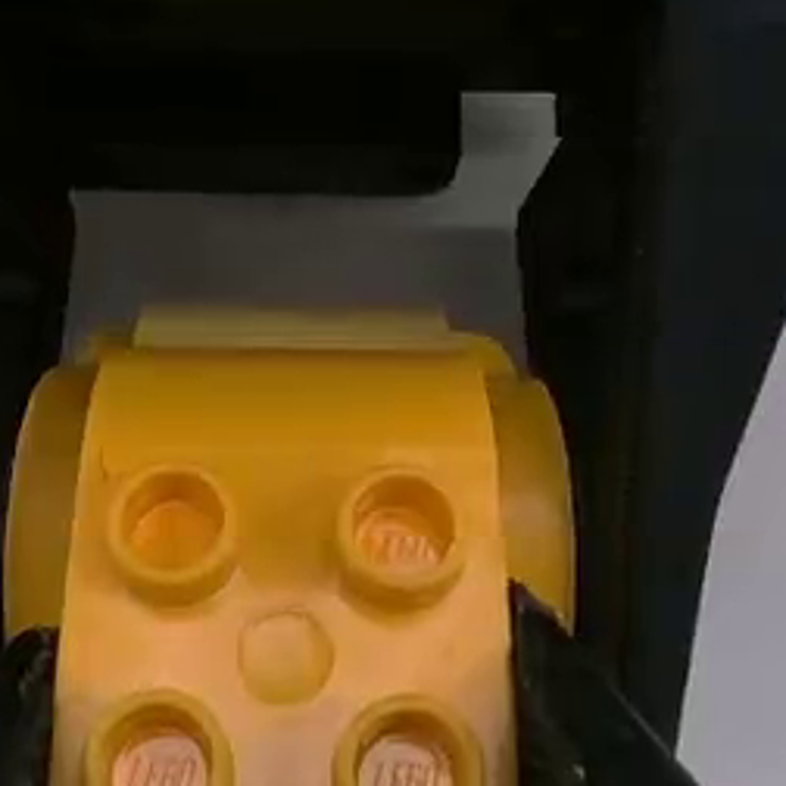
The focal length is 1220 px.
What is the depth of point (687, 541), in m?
0.103
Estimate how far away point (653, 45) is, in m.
0.100
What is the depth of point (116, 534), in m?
0.088
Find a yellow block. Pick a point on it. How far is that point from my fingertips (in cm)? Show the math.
Where the fingertips would meet: at (285, 691), depth ≈ 9.5 cm
Yellow block: at (269, 534), depth ≈ 9.0 cm
Ahead = object depth - fingertip depth = 9.0 - 9.5 = -0.5 cm
Right of the fingertips ≈ -0.1 cm
Down from the fingertips ≈ -1.3 cm
Total distance = √(ahead² + right² + down²) = √((-0.5)² + (-0.1)² + (-1.3)²) = 1.4 cm
